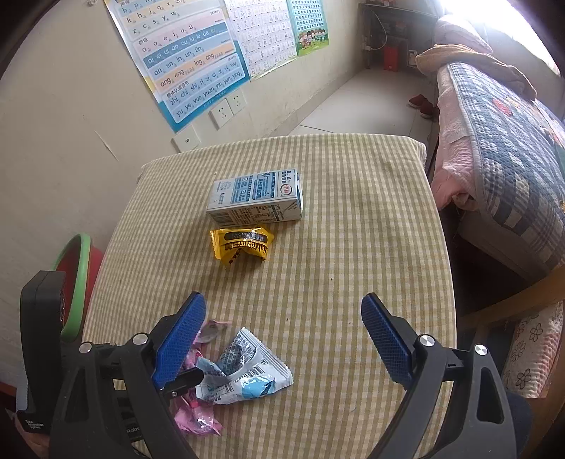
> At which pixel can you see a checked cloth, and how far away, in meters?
<354, 218>, 0.247 m
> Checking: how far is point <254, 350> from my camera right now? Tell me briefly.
0.187 m or so.
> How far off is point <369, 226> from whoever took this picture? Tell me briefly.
Somewhere near 0.237 m.
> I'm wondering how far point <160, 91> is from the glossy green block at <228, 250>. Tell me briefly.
This image doesn't seem to have a glossy green block in it.
